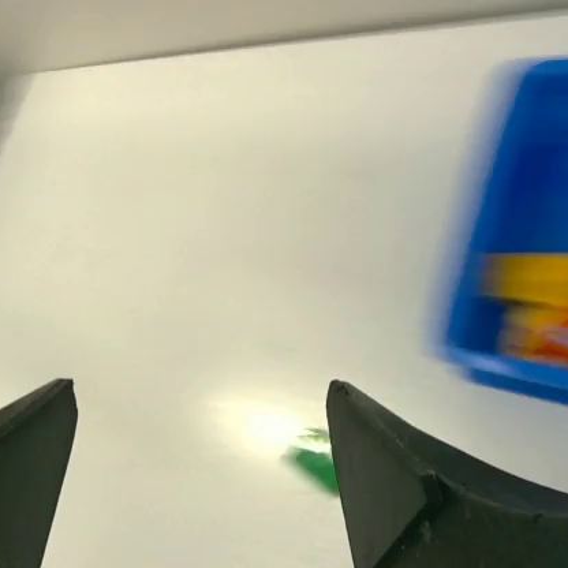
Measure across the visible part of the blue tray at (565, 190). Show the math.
Actual size ≈ 20.7 cm
Opposite edges: (544, 62), (544, 398)
Size in pixels = 398 - 62 = 336 px
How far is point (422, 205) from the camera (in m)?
0.422
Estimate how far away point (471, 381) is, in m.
0.369
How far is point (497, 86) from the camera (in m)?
0.416
